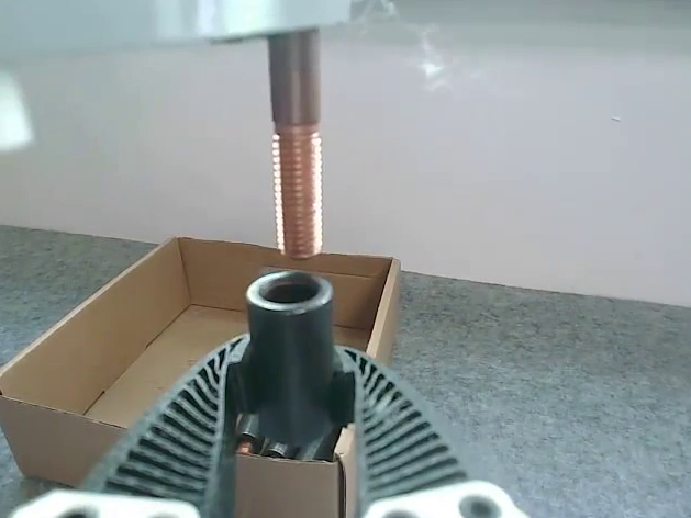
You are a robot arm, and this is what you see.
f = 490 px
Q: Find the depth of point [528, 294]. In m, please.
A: Depth: 0.458 meters.
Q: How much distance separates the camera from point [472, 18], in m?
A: It's 0.372 meters away.
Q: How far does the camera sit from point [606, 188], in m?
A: It's about 0.402 meters away.
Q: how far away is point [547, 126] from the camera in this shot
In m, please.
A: Point [547, 126] sits about 0.394 meters away.
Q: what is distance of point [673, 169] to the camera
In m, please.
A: Depth: 0.380 meters.
